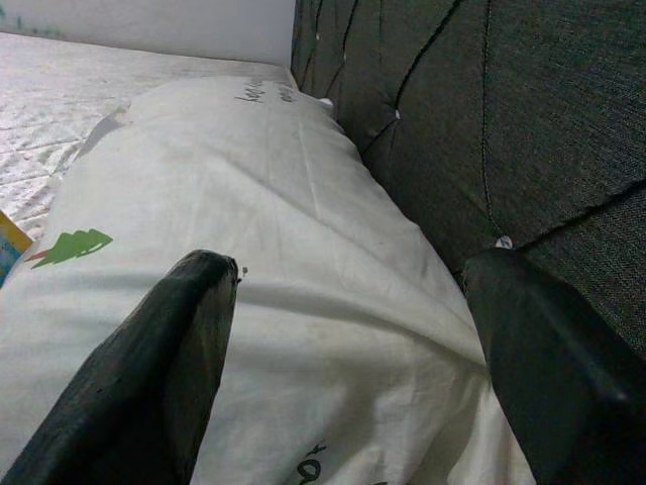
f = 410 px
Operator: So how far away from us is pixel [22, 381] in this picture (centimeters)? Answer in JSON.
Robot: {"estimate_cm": 22.5}
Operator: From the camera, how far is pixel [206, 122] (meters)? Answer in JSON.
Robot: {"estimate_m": 0.385}
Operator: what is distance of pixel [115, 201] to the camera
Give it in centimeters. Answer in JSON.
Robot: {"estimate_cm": 30.3}
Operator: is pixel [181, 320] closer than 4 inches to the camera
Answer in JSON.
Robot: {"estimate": true}
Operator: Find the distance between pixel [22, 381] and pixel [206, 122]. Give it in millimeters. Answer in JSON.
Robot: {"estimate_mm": 251}
